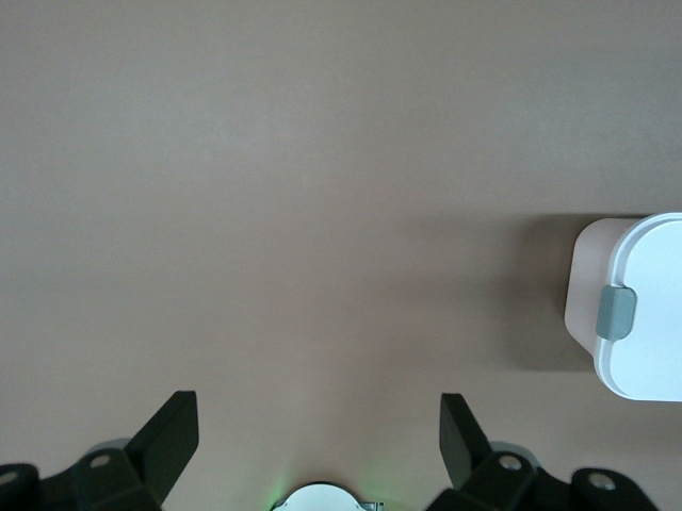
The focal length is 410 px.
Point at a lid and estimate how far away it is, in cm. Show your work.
Location: (637, 353)
Edges: (638, 223), (638, 398)
Apparent span = 398 - 223 = 175 px
Physical span ≈ 21.8 cm
Distance = focal length × physical span / apparent span = 410 × 21.8 / 175 = 51.1 cm
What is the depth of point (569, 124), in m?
0.58
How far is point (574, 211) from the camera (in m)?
0.61
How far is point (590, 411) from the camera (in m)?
0.68
